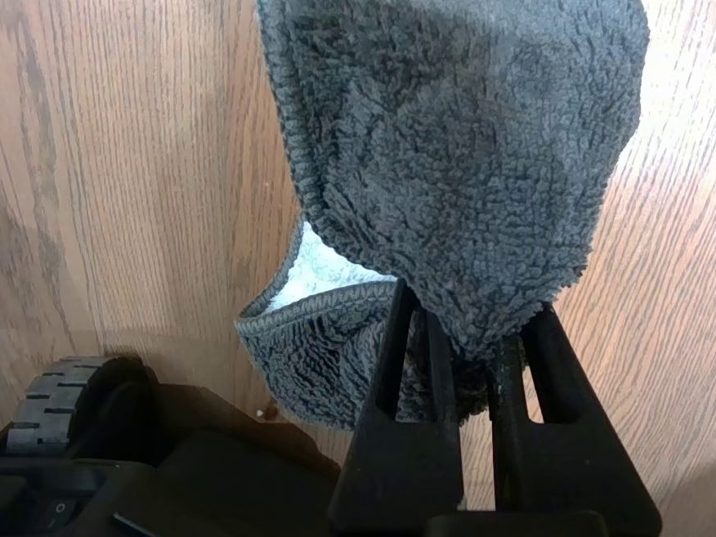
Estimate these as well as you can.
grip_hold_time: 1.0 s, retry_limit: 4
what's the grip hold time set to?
The grip hold time is set to 1.0 s.
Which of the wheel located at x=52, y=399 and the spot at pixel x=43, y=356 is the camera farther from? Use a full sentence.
Between the spot at pixel x=43, y=356 and the wheel located at x=52, y=399, the one that lies farther from the camera is the spot at pixel x=43, y=356.
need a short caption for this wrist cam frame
Gripper with a gray cloth
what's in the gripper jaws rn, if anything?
a fuzzy gray cloth
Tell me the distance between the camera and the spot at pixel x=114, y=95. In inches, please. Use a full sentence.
The z-distance from the camera to the spot at pixel x=114, y=95 is 17.1 inches.
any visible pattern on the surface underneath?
It has a light brown wood grain pattern with fine streaks.
